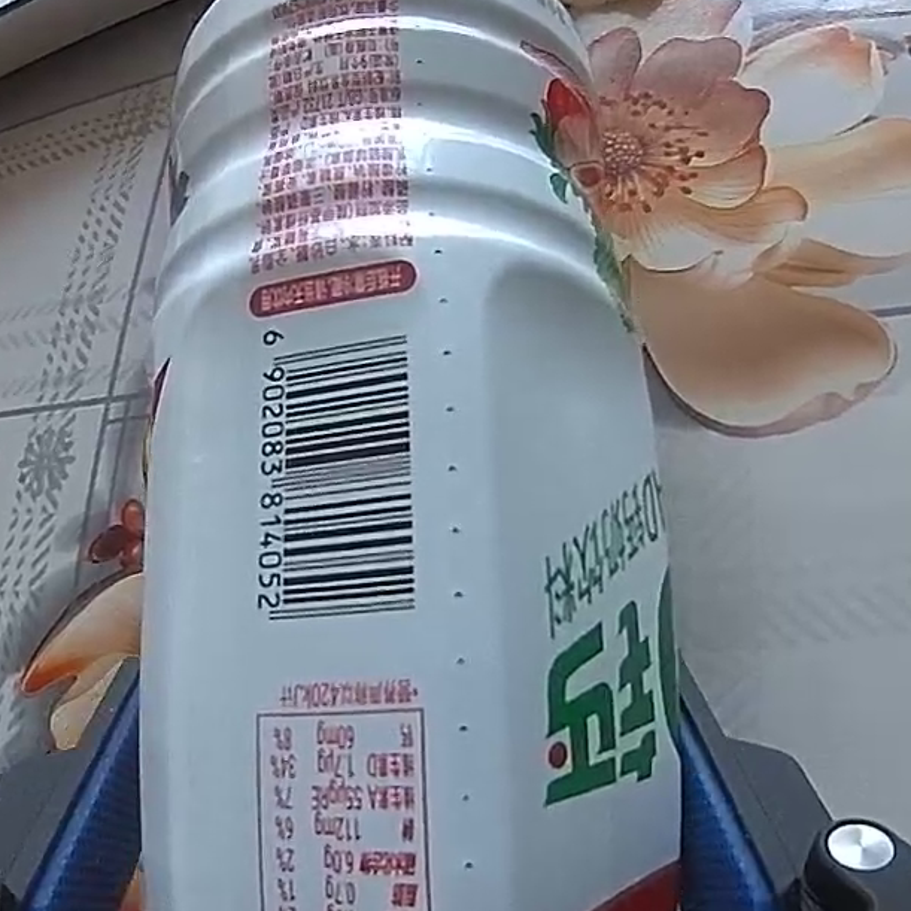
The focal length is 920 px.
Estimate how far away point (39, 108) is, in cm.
23.6
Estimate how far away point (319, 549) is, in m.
0.08
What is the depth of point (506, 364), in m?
0.09
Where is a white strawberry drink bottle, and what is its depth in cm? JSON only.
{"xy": [413, 790], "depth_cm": 7.4}
